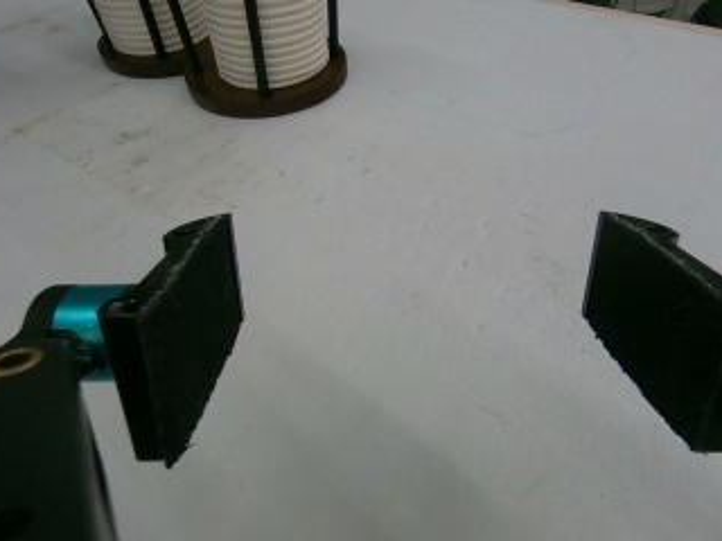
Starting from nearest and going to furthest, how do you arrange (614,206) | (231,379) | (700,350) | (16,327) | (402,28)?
(700,350) < (231,379) < (16,327) < (614,206) < (402,28)

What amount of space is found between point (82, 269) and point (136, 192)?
2.15 inches

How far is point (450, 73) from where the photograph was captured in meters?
0.33

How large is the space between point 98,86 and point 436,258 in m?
0.28

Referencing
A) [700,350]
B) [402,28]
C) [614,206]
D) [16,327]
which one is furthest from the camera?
[402,28]

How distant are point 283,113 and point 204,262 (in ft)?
0.74

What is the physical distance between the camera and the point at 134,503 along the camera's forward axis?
0.15m

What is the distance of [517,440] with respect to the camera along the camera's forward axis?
0.15 meters

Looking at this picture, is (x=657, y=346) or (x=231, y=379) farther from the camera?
(x=231, y=379)

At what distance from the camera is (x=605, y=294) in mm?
101

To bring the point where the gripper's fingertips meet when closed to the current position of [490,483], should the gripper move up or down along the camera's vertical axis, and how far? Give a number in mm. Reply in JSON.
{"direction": "down", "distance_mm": 57}

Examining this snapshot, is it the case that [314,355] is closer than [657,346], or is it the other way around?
[657,346]

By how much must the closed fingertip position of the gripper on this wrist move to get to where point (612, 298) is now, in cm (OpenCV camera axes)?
(3.9, -0.1, -1.4)

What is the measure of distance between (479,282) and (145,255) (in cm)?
14.8

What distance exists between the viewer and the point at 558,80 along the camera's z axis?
12.34 inches

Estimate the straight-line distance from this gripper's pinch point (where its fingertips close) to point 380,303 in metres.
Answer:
0.08

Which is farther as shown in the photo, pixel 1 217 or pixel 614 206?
pixel 1 217

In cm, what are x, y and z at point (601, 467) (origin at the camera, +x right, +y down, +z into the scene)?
(7.3, 6.0, 14.6)

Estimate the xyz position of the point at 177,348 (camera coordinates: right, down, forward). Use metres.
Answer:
(-0.030, 0.013, 0.081)

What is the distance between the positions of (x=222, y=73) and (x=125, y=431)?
23.0 centimetres

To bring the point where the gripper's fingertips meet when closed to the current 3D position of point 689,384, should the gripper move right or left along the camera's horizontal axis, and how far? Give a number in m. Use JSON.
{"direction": "right", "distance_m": 0.041}

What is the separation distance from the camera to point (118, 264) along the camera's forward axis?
0.22 m

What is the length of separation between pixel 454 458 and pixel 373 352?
4.7 cm

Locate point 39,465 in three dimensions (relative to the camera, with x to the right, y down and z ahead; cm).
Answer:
(-3.3, 2.0, 5.1)

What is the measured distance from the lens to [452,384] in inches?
6.65

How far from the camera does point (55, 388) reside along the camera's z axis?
2.46 inches

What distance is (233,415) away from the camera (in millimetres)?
166
